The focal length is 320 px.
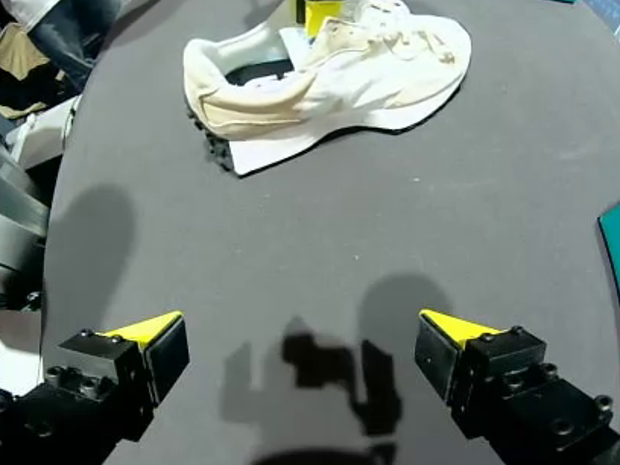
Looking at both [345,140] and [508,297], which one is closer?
[508,297]

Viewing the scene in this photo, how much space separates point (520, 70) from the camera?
30.1 cm

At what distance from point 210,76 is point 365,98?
0.13 metres

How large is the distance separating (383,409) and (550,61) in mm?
463

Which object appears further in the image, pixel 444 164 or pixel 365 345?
pixel 444 164

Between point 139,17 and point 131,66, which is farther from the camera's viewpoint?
point 139,17

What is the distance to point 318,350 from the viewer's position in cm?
23.6

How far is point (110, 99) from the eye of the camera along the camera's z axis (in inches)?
14.17

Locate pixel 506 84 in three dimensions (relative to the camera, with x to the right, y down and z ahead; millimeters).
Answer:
(233, -166, 296)

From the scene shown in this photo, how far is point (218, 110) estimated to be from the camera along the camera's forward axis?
0.26 metres

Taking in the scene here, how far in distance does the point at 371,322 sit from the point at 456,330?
147 mm

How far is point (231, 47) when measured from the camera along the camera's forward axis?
29.2 centimetres

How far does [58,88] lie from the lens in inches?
43.61

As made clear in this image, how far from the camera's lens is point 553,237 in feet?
0.78

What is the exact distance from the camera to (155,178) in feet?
1.00

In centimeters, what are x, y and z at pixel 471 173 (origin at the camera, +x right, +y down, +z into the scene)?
(15.0, -5.1, 26.7)

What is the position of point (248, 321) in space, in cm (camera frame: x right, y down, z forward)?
(-4.9, 7.2, 24.9)

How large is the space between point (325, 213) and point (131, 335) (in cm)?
20.3

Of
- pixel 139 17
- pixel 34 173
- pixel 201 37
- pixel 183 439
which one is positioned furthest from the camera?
pixel 34 173

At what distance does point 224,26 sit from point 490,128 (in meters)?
0.37

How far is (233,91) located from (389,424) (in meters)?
0.29

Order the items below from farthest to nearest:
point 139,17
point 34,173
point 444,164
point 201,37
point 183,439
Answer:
point 34,173
point 139,17
point 201,37
point 444,164
point 183,439

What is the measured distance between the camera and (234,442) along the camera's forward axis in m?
0.22
